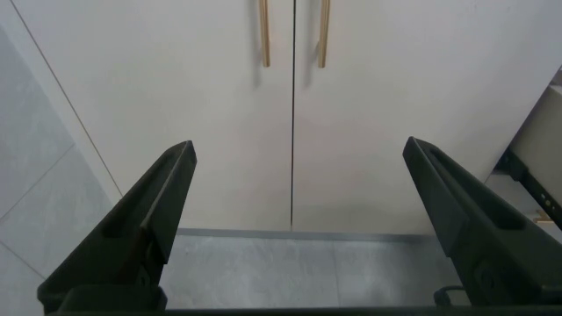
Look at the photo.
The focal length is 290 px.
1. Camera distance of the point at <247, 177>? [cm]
62
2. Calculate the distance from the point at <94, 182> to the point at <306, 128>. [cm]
49
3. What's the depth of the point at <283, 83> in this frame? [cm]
47
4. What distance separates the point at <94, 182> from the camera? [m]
0.64
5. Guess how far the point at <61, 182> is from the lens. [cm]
55
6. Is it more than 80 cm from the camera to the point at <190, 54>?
No
